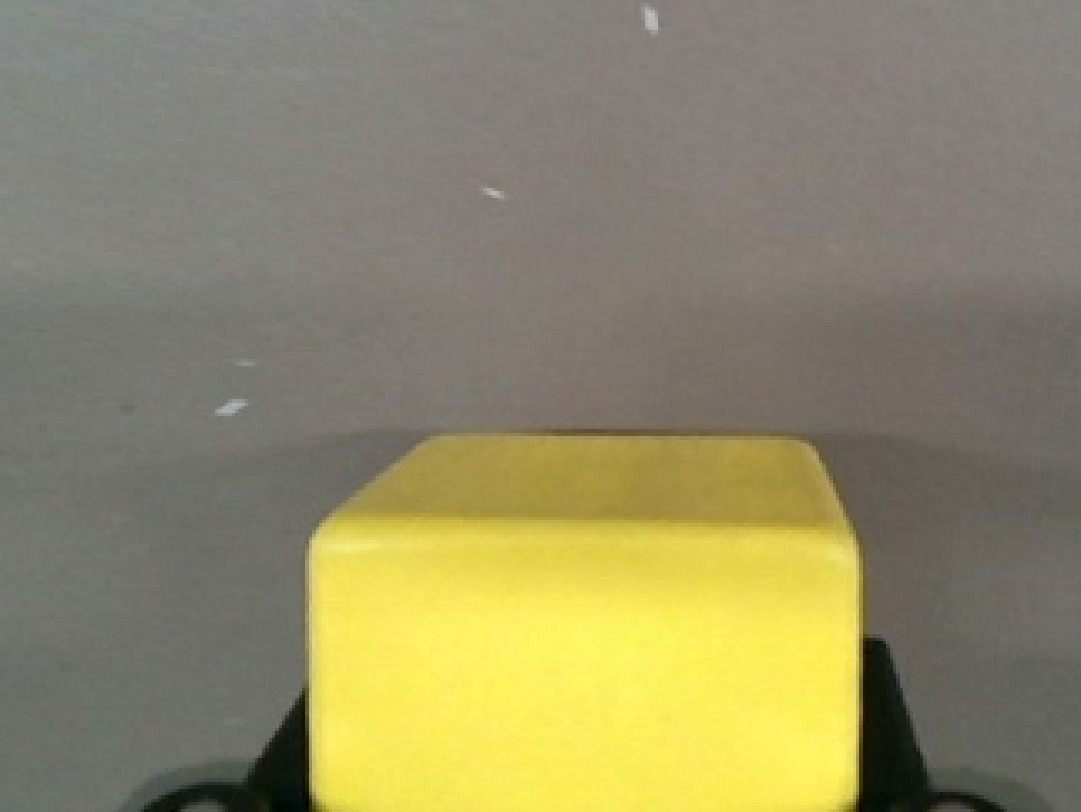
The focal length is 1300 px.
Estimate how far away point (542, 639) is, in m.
0.114
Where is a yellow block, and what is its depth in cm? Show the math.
Location: (589, 642)
Edges: (313, 736), (857, 736)
Apparent size = 857 - 313 = 544 px
Physical size ~ 4.8 cm
Depth = focal length * physical size / apparent size = 1300 * 4.8 / 544 = 11.5 cm
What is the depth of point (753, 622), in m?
0.114
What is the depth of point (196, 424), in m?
0.179
